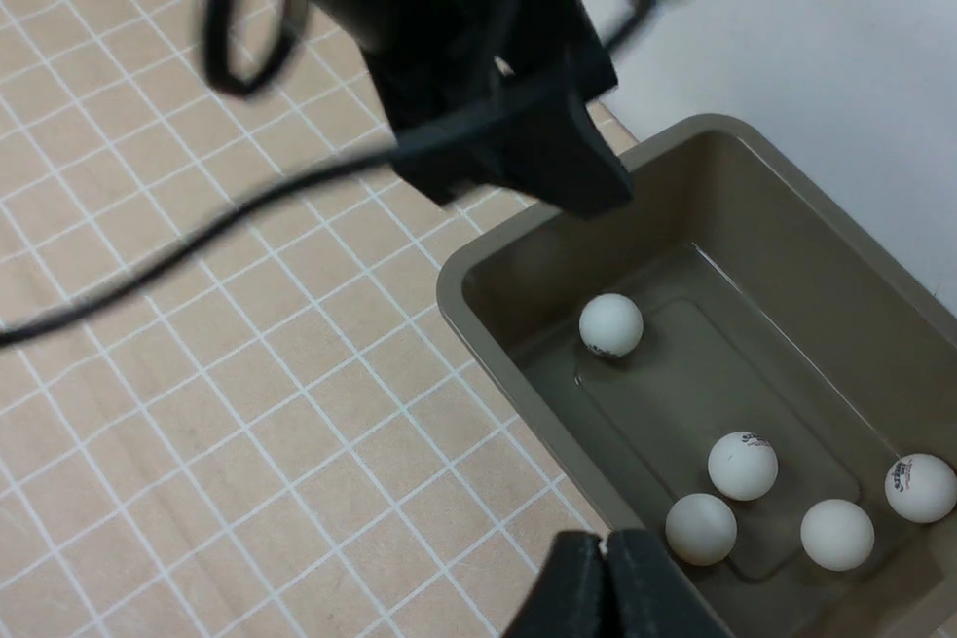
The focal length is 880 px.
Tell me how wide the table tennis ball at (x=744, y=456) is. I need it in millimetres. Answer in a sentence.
The physical width of the table tennis ball at (x=744, y=456) comes out to 39 millimetres.
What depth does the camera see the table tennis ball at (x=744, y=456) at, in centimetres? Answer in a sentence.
The table tennis ball at (x=744, y=456) appears at a camera distance of 50.1 centimetres.
